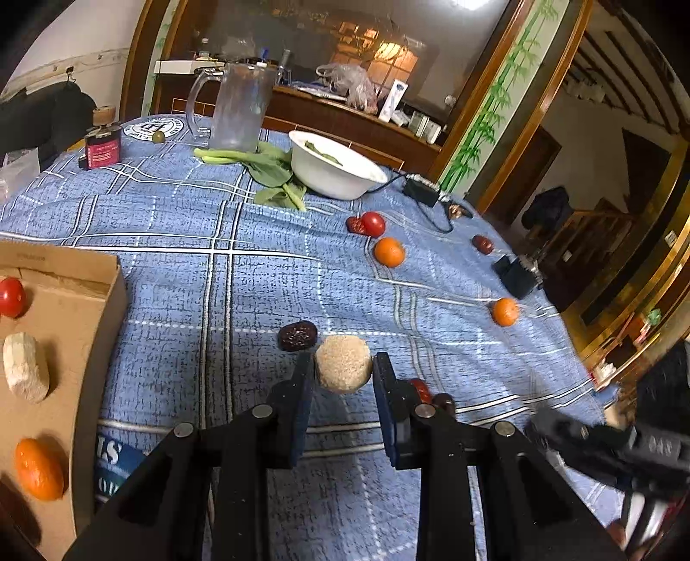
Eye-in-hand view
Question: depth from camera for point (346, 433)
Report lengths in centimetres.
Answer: Roughly 14.4 centimetres from the viewpoint.

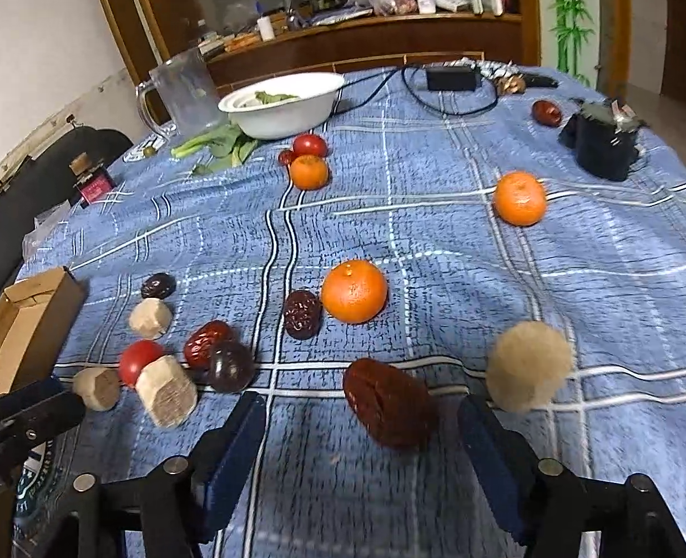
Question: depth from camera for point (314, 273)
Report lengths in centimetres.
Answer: Roughly 20.9 centimetres from the viewpoint.

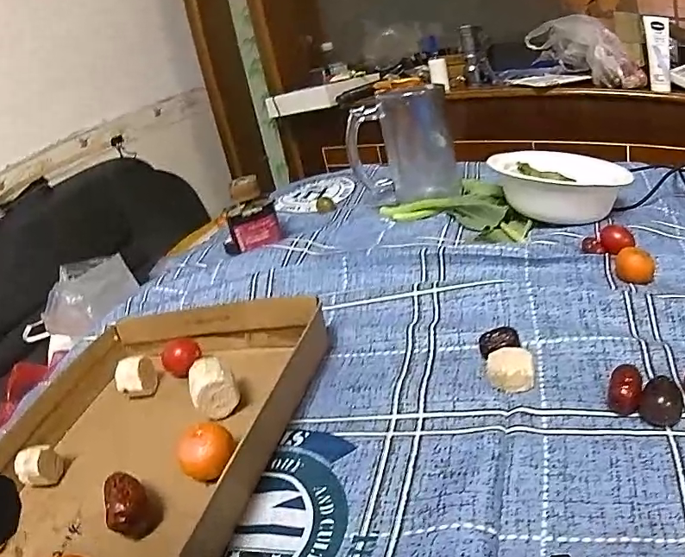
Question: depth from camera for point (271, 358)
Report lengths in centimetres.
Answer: Roughly 38.7 centimetres from the viewpoint.

